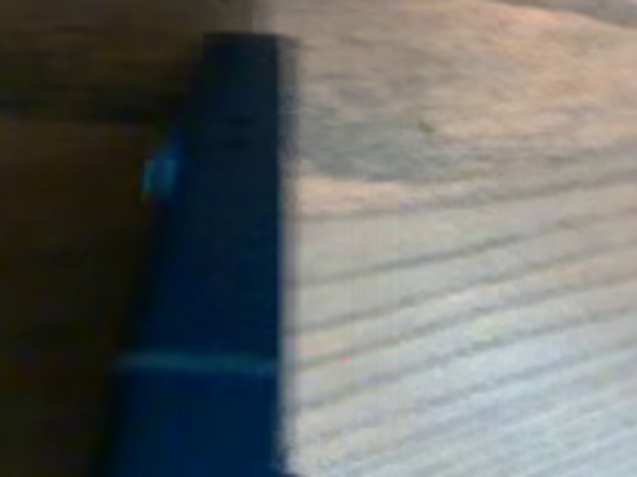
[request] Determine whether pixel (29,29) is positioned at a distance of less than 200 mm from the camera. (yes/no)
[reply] yes
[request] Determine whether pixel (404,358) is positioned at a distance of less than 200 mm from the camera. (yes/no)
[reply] yes
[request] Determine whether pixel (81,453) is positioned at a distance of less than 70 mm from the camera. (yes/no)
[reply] no
